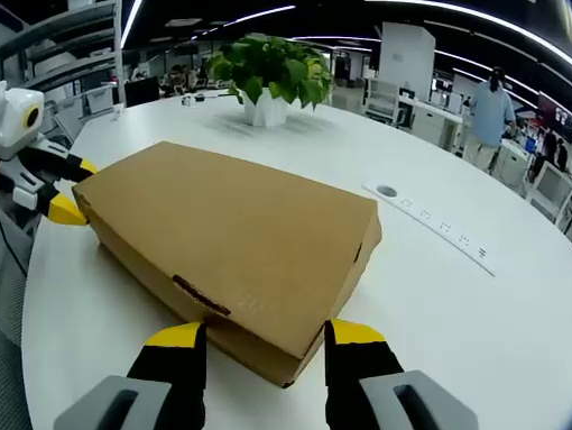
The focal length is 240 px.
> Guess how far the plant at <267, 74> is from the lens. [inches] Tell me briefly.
The estimated depth of the plant at <267, 74> from the camera is 22.0 inches.
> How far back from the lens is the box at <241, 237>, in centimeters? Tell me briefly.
The distance from the camera to the box at <241, 237> is 14.0 centimeters.
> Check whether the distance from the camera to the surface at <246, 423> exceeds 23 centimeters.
no
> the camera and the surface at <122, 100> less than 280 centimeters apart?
yes
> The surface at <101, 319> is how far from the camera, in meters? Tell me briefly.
The surface at <101, 319> appears at a camera distance of 0.165 meters.
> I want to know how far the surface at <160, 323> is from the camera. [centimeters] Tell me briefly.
Measured from the camera, the surface at <160, 323> is 17.8 centimeters away.
